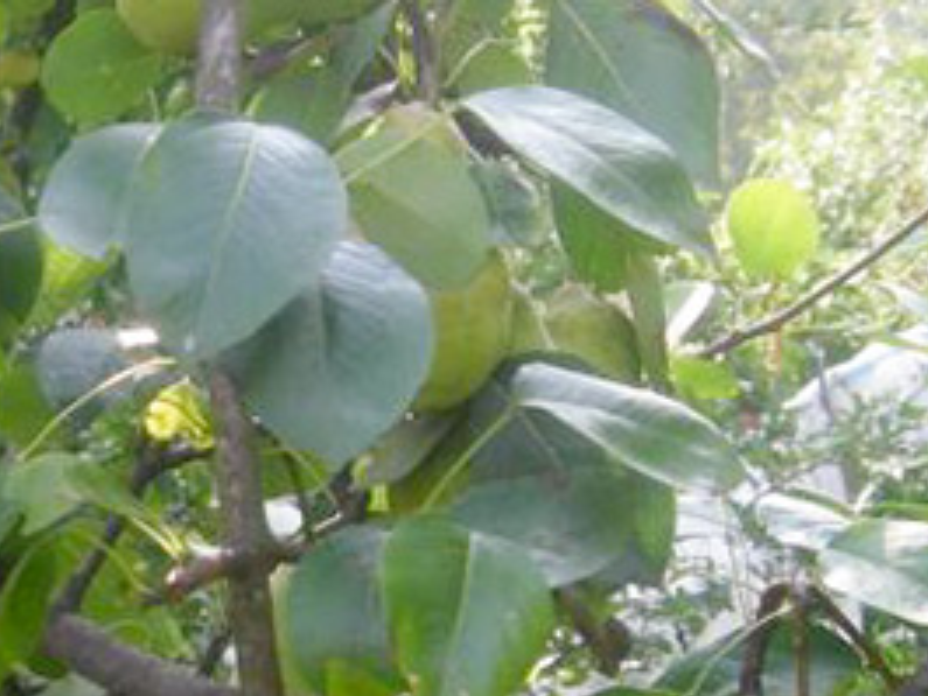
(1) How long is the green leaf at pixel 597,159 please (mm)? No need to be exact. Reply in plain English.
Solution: Somewhere around 64mm.
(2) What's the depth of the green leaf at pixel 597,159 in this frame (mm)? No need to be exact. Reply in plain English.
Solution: Roughly 848mm.
